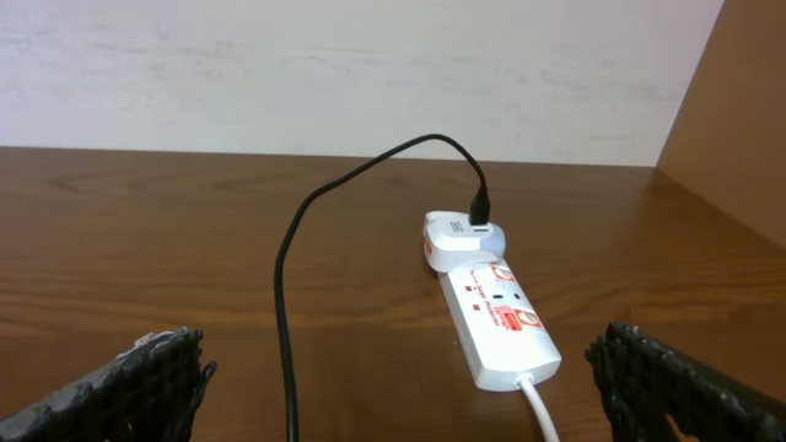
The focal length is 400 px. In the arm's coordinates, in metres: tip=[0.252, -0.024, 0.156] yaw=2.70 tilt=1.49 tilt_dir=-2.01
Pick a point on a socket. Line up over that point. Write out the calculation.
Socket: pixel (502, 316)
Where the gripper would land: below the image
Offset right in the image ≈ 0.093 m
Offset up in the image ≈ 0.164 m
Image right, in the arm's axes = (cos(yaw), sin(yaw)) = (cos(2.70), sin(2.70)) = (-0.904, 0.427)
Image up, in the arm's axes = (-sin(yaw), cos(yaw)) = (-0.427, -0.904)
Move = offset right × image right + offset up × image up = 0.093 × (-0.904, 0.427) + 0.164 × (-0.427, -0.904) = (-0.154, -0.109) m
Goal = tip + move = (0.252, -0.024) + (-0.154, -0.109) = (0.098, -0.133) m
Length of the move = √((-0.154)² + (-0.109)²) = 0.189 m
Lined up before moving (within 0.02 m)? 0.189 ≥ 0.02, so no
